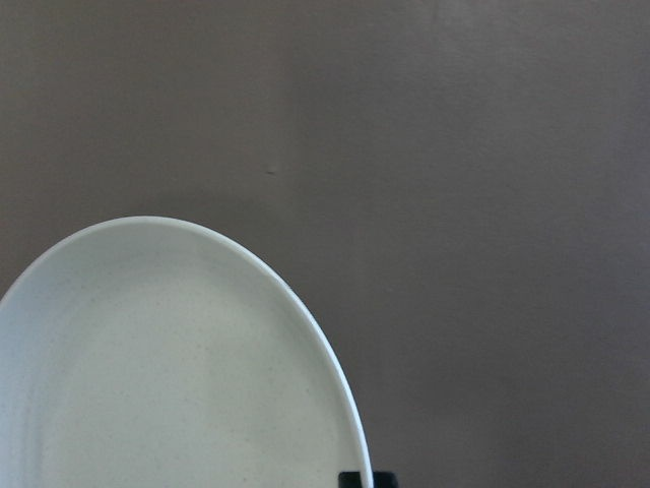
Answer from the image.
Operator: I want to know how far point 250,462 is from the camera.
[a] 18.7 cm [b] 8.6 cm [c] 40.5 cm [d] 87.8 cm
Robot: a
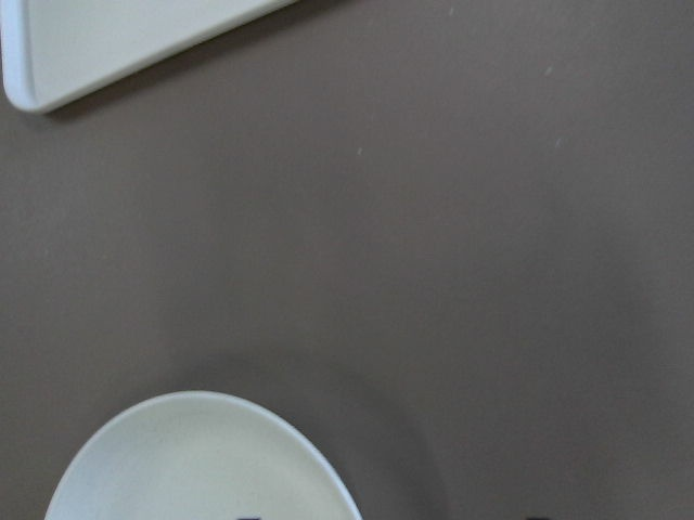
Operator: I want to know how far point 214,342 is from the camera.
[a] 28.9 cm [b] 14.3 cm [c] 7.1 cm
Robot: a
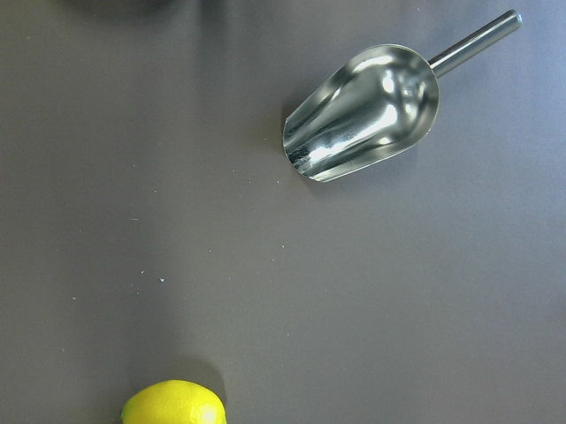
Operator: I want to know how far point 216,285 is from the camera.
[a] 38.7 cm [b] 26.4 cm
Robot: a
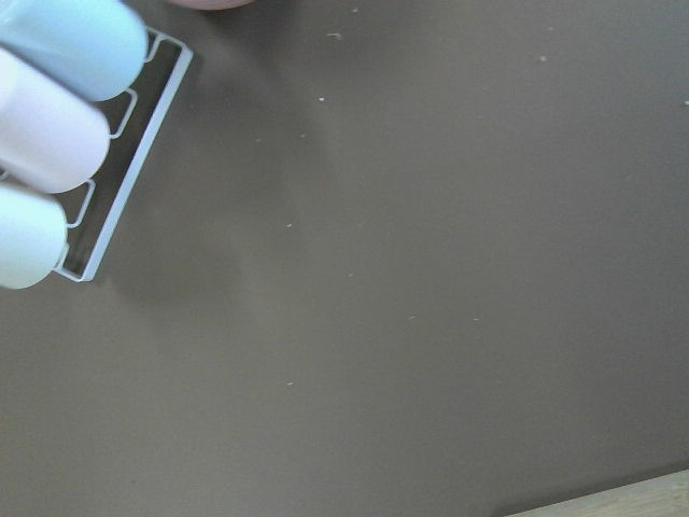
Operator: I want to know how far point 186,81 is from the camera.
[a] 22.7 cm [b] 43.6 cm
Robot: b
